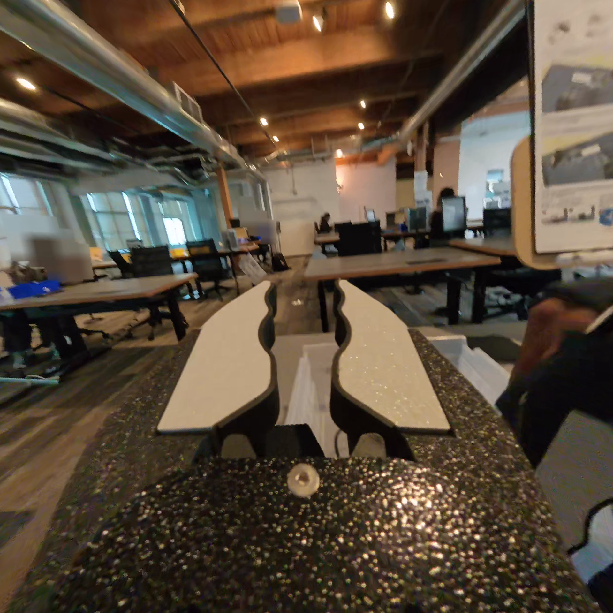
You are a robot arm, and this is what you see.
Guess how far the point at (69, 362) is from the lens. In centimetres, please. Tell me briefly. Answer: I'd say 232 centimetres.
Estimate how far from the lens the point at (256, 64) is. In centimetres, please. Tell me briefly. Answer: Roughly 368 centimetres.
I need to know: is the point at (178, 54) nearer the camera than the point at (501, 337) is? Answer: Nope.
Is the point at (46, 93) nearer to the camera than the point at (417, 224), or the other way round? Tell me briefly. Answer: The point at (417, 224) sits closer.
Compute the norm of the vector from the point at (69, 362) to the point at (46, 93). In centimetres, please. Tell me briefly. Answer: They're about 428 centimetres apart.
